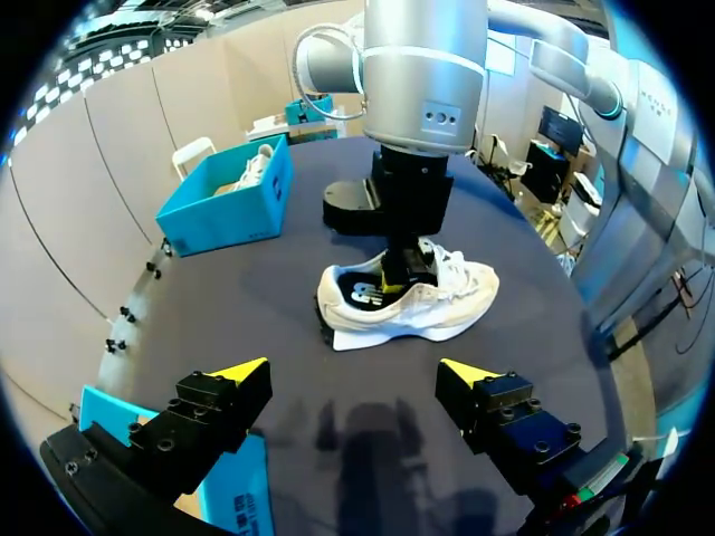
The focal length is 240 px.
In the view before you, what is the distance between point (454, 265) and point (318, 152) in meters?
0.77

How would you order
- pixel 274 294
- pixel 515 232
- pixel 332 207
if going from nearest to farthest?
pixel 332 207 < pixel 274 294 < pixel 515 232

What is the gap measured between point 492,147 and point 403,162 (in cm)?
201.8

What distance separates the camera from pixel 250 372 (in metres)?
0.08

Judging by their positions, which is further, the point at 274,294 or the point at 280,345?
the point at 274,294

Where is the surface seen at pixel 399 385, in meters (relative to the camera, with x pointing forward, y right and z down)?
(0.296, 0.061, 0.154)

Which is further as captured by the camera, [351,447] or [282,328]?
[282,328]

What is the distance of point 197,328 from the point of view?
1.212 feet

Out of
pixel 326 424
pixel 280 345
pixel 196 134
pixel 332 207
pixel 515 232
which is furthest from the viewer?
pixel 196 134

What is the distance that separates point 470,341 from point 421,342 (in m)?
0.08

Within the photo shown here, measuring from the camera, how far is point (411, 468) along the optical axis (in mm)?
218

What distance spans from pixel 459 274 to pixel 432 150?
200 millimetres

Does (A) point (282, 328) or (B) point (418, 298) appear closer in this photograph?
(B) point (418, 298)

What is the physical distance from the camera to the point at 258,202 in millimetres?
437

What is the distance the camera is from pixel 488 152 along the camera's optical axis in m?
1.62

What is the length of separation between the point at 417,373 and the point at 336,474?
0.18m

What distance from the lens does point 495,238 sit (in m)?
0.47

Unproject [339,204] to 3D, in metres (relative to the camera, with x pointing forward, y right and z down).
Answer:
(0.200, -0.014, -0.060)

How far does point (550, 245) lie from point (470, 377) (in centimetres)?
216.6

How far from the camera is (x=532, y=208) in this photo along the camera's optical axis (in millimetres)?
1824

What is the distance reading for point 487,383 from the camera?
0.07m

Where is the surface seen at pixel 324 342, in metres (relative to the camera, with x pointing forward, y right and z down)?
(0.347, -0.047, 0.104)

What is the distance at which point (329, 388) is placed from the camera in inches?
11.83
